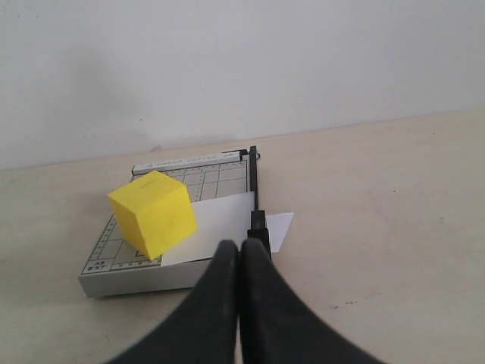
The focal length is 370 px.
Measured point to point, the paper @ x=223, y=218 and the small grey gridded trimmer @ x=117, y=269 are 12.4 cm apart.
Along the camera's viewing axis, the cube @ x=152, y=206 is 36.7 cm out.
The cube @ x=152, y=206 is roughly 8.6 cm across.
